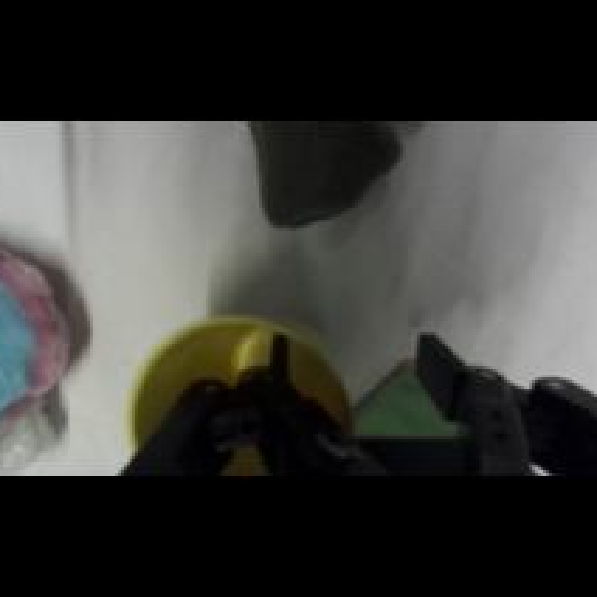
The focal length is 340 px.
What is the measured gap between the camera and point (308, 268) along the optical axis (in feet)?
0.60

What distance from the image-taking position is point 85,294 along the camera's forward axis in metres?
0.19

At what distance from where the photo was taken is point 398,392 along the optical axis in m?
0.19

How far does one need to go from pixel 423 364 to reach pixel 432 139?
4.34 inches

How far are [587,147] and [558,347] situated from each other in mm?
106

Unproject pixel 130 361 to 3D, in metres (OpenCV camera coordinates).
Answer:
(-0.097, 0.037, 0.196)

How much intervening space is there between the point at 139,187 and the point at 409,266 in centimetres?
14.6

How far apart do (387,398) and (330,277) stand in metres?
0.07

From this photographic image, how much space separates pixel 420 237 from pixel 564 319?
9.5cm

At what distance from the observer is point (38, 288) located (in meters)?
0.16

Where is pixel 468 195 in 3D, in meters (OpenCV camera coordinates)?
(0.087, -0.053, 0.175)

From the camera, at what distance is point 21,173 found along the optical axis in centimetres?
17.2

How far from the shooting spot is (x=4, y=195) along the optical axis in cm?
17.5

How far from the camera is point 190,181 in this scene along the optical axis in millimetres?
173

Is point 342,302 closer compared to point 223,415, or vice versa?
point 223,415

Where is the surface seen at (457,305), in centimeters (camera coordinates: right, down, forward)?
(8.8, 0.4, 18.8)

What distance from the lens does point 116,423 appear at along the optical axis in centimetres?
20.6

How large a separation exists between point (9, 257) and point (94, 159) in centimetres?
6.3

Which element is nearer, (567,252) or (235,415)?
(235,415)

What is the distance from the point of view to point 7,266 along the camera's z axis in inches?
6.26

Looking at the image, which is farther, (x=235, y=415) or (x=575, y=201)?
(x=575, y=201)
